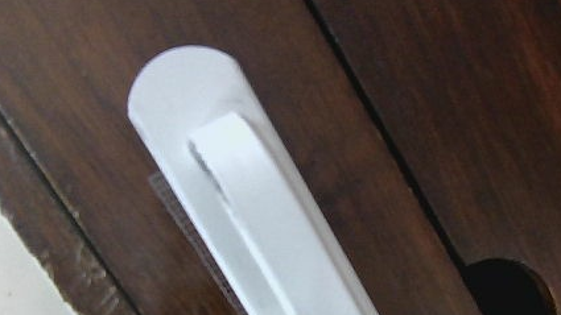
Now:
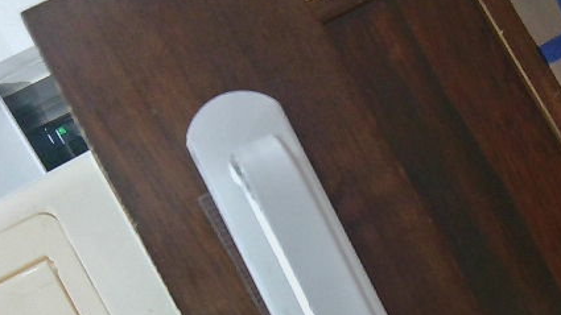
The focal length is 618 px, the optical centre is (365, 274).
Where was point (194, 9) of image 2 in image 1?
out of view
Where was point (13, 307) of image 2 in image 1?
out of view
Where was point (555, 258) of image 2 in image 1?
out of view
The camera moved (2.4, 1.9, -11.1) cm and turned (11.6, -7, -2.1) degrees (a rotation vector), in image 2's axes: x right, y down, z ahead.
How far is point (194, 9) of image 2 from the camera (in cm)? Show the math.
Match in image 1: out of view, so can't triangulate
Depth by eye ≈ 19.2 cm
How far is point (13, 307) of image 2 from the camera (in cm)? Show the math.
Match in image 1: out of view, so can't triangulate
Depth by eye ≈ 27.1 cm
